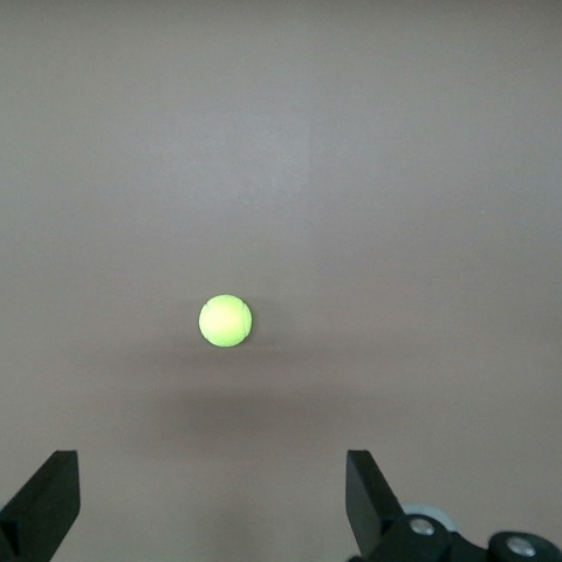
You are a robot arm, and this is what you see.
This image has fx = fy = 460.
Prompt: Report fingertip-to-tennis ball range.
Response: 15.7 in.

